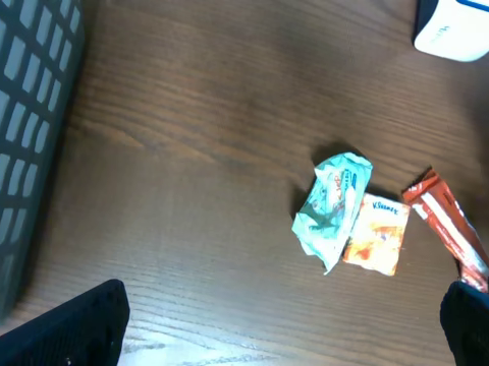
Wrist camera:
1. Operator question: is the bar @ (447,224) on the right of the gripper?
Yes
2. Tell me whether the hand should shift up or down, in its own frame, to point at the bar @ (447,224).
Down
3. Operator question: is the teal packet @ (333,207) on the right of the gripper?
Yes
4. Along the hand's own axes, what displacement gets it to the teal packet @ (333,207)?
4.9 cm right / 8.8 cm down / 20.4 cm forward
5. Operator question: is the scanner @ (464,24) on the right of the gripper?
Yes
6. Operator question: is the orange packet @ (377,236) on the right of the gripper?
Yes
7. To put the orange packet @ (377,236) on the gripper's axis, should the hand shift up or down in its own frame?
Down
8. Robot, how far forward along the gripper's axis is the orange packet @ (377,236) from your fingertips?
20.0 cm
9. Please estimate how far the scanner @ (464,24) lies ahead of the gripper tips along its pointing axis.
31.1 cm
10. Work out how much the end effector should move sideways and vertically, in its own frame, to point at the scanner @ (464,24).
18.9 cm right / 7.1 cm up
